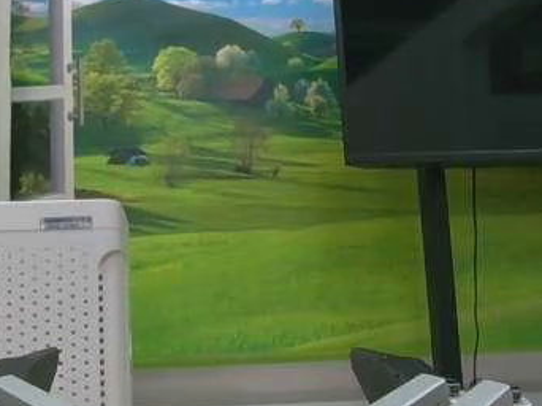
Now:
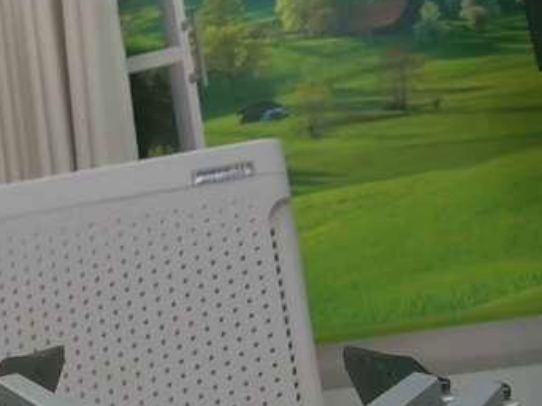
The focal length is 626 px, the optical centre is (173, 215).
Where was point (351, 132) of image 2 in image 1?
[201, 186]
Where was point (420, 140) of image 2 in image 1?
[258, 201]
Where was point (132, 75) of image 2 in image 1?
[15, 104]
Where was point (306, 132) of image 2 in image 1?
[164, 180]
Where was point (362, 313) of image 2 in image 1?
[189, 344]
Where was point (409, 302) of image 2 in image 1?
[230, 339]
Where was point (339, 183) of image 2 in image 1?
[186, 229]
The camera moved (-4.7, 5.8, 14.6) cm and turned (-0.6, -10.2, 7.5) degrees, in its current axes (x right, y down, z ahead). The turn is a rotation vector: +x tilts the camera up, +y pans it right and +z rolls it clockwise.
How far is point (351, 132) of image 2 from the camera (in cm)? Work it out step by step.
Match in image 1: (201, 186)
Lens distortion: small
Without the rotation = (201, 186) rotated by (0.6, 10.2, -7.5) degrees = (310, 168)
Shift in x = 310 - 351 = -41 px
Pixels from centre = 310 - 173 = 137 px
Depth = (focal length * move right - pixels from centre * move ahead) / shift = (626 * (-4.7) - 137 * 14.6) / (-41) = (-2942.2 - 2000.2) / (-41) = -4942.4 / (-41) = 120.5 cm
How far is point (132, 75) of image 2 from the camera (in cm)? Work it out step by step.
Match in image 1: (15, 104)
Lens distortion: small
Without the rotation = (15, 104) rotated by (0.6, 10.2, -7.5) degrees = (116, 114)
Shift in y = 114 - 75 = 39 px
Pixels from centre = 114 - 215 = -101 px
Depth = (focal length * move down - pixels from centre * move ahead) / shift = (626 * 5.8 - (-101) * 14.6) / 39 = (3630.8 - (-1474.6)) / 39 = 5105.4 / 39 = 130.9 cm
